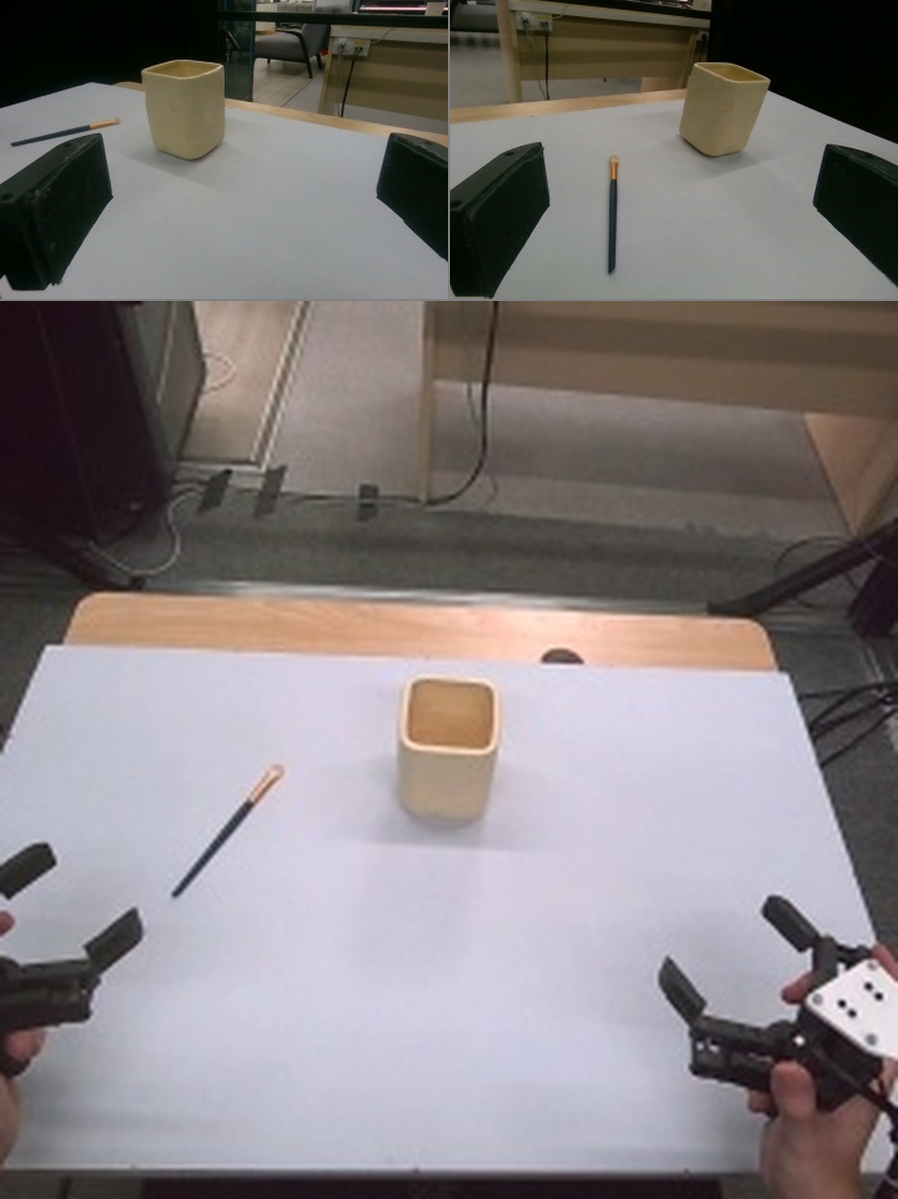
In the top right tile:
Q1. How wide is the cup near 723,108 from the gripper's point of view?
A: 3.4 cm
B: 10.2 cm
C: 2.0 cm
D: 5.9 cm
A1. B

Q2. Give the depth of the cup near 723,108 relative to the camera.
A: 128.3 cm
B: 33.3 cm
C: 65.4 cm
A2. B

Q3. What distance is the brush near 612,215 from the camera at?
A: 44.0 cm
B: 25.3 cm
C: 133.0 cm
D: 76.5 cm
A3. B

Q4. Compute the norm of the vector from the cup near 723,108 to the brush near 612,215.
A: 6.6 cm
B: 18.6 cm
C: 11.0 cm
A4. B

